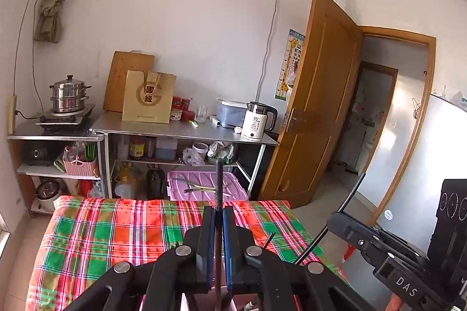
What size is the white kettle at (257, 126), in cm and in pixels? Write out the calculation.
True size ≈ 24.5 cm
Edge pixels: (255, 140), (263, 104)
Apparent size = √((263 − 255)² + (140 − 104)²) = 37 px
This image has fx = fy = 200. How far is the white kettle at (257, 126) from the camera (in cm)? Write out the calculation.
Depth = focal length × true size / apparent size = 200 × 24.5 / 37 = 132.4 cm
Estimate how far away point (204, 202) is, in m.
0.645
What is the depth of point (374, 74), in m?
2.284
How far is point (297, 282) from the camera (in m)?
0.065
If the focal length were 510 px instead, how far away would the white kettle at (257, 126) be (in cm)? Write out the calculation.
Depth = focal length × true size / apparent size = 510 × 24.5 / 37 = 337.7 cm
